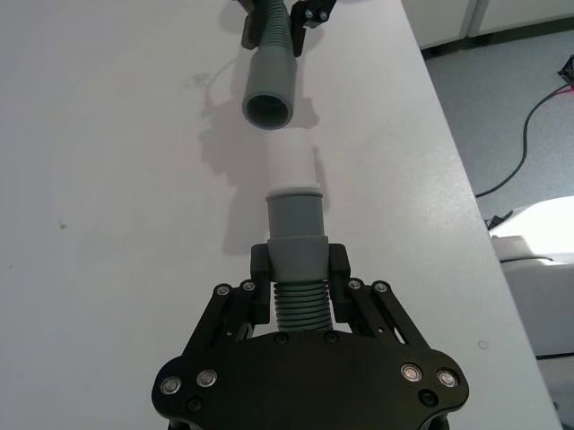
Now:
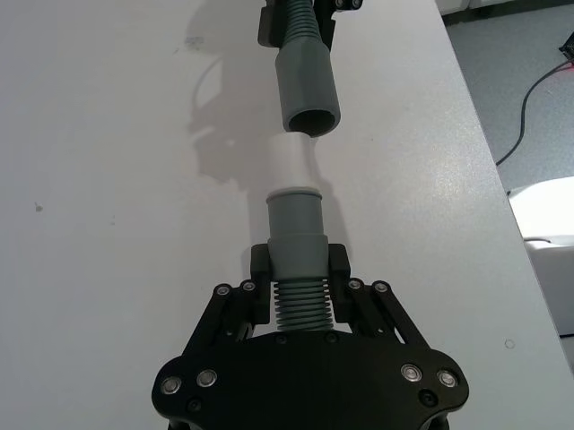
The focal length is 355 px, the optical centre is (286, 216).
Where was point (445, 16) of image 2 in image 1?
[443, 45]
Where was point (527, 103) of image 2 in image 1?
[529, 125]
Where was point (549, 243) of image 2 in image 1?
[551, 261]
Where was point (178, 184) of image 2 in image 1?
[183, 203]
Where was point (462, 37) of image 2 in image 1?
[461, 63]
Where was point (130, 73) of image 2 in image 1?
[143, 105]
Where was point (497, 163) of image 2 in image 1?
[501, 184]
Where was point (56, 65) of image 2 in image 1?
[77, 99]
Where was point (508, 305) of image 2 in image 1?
[484, 311]
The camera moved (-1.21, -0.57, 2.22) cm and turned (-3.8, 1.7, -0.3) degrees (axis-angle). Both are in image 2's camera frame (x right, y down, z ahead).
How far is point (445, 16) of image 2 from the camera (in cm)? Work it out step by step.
Same point in image 1: (443, 45)
Lens distortion: small
Corrected for the turn = (443, 45) rotated by (3.8, -1.7, 0.3) degrees = (437, 18)
Disparity in x = 437 - 445 = -8 px, too small to triangulate
Depth by eye ≈ 118.9 cm
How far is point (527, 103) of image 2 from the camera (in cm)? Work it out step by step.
Same point in image 1: (529, 125)
Lens distortion: small
Corrected for the turn = (529, 125) rotated by (3.8, -1.7, 0.3) degrees = (519, 103)
Disparity in x = 519 - 527 = -8 px, too small to triangulate
Depth by eye ≈ 103.8 cm
